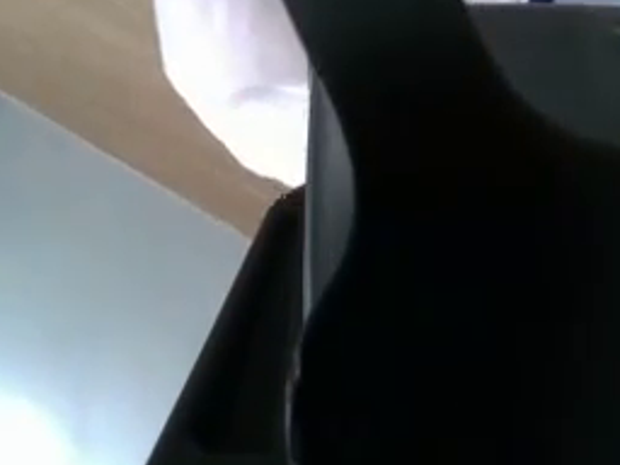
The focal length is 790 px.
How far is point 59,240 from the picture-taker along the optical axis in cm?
186.8

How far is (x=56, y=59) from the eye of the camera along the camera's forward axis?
64.3 centimetres

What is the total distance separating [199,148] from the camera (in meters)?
0.55

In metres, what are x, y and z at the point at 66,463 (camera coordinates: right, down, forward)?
(-0.538, 0.518, 1.804)

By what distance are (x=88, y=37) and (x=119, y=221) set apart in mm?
1163

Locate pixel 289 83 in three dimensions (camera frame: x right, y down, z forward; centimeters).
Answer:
(-1.0, -8.1, 43.4)

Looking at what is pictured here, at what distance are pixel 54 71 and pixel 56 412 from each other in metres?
1.35

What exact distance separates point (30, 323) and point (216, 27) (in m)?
1.63

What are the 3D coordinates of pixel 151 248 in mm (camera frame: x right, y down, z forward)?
(-327, 34, 1694)

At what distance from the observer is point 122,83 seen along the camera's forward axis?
1.951 feet

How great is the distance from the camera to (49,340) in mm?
1868

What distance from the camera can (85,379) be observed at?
1786 millimetres

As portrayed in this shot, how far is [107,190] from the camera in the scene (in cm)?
176.9

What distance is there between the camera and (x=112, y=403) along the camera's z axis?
172.8cm

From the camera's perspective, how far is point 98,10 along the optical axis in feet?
2.02
